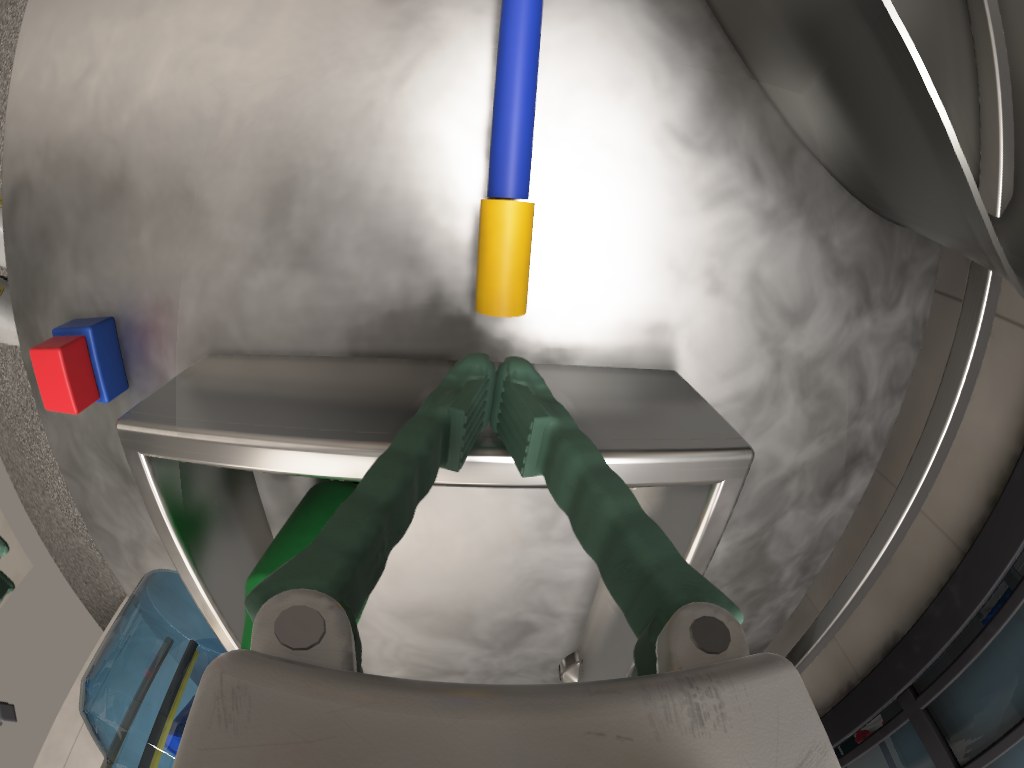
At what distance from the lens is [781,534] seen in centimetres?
34.3

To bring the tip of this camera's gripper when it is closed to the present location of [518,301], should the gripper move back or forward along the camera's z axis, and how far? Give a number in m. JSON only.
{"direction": "forward", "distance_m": 0.025}

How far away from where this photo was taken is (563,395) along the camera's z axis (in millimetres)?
217

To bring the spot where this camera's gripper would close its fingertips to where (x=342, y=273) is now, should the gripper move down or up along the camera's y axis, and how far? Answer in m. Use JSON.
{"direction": "up", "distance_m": 0.066}

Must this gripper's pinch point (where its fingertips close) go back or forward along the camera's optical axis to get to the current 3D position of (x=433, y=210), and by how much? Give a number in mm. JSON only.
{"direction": "forward", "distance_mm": 42}

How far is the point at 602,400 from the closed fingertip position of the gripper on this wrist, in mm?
67

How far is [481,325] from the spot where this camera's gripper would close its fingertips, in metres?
0.08

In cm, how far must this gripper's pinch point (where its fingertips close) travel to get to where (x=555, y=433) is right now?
4.8

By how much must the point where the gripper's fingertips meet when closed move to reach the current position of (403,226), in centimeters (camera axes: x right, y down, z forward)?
(-5.2, -8.9, 4.4)

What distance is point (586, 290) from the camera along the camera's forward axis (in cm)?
24.2

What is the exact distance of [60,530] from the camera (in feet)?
4.65

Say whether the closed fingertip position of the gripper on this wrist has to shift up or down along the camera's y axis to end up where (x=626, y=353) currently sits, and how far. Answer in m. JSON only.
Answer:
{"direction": "up", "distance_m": 0.021}

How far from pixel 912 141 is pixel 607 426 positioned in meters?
0.20

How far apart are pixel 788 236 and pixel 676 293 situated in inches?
3.71

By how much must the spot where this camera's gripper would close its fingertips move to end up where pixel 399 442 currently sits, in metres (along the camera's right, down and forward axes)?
(-0.023, 0.014, -0.060)

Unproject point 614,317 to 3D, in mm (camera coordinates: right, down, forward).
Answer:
(61, -40, 249)

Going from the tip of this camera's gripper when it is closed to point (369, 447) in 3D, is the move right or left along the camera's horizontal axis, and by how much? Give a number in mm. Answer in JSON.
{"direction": "left", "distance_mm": 48}

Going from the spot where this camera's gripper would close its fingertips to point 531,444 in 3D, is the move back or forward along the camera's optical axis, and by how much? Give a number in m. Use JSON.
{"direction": "back", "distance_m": 0.036}

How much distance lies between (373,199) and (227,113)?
0.383 ft

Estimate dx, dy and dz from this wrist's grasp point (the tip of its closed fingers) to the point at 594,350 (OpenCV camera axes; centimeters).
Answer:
(5.8, -2.2, 8.0)
